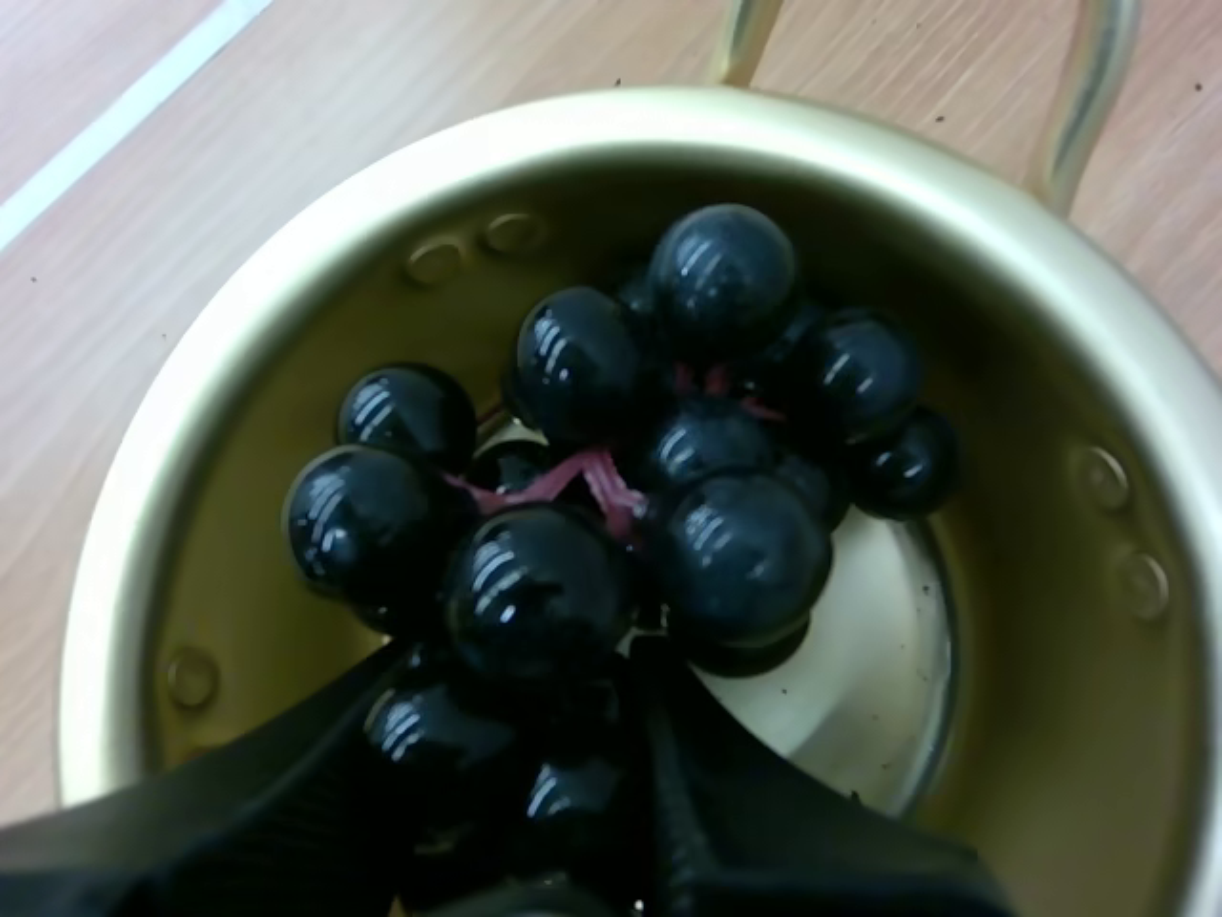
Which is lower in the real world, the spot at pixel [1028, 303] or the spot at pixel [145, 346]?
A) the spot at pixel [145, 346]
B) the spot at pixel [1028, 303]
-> A)
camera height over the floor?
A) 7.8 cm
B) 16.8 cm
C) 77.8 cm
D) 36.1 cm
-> B)
